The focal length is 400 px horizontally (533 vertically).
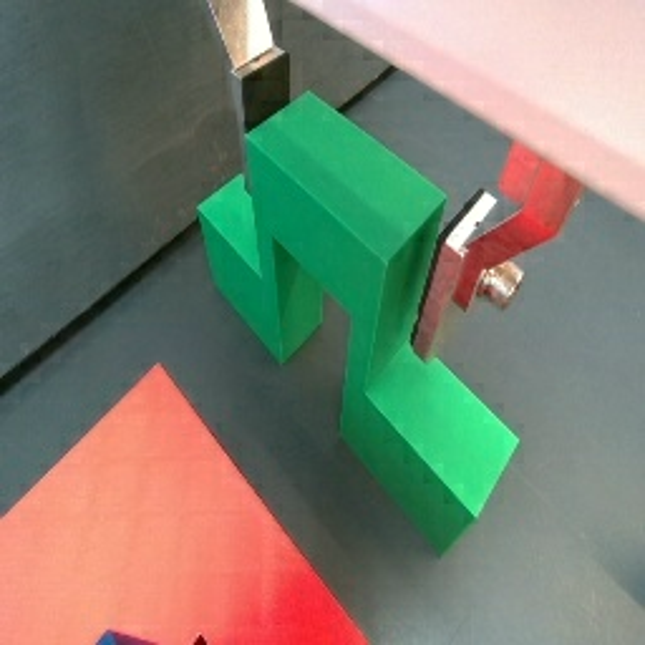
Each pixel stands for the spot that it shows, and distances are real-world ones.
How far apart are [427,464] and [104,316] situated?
18.3cm

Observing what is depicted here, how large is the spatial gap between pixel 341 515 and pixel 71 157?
0.194 meters

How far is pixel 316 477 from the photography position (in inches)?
7.20

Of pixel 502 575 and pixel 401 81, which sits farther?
pixel 401 81

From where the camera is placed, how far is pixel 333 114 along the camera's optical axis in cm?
13.8

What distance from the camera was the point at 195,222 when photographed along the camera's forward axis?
25.5cm

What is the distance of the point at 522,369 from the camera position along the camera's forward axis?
210 millimetres

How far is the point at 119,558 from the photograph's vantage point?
0.378ft

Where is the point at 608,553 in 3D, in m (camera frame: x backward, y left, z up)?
(-0.169, -0.127, -0.074)

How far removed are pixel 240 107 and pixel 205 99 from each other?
0.105 m

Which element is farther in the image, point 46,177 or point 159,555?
point 46,177

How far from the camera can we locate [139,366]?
0.682 ft

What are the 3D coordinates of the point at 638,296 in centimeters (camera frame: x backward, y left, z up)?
(-23.3, -19.3, 1.3)

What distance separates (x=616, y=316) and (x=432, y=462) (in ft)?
0.533

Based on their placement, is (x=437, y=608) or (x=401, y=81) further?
(x=401, y=81)

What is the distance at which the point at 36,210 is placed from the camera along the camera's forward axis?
0.652 feet

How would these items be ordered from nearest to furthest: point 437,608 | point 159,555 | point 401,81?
1. point 159,555
2. point 437,608
3. point 401,81

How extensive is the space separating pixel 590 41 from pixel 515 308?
0.618ft

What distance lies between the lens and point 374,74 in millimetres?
320

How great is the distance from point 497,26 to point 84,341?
22.2 centimetres

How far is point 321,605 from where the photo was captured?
0.111 meters

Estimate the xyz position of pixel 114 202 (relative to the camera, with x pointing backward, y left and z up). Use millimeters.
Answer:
(-219, 112, 51)

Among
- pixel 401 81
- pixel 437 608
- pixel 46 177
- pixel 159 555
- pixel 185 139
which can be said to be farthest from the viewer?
pixel 401 81
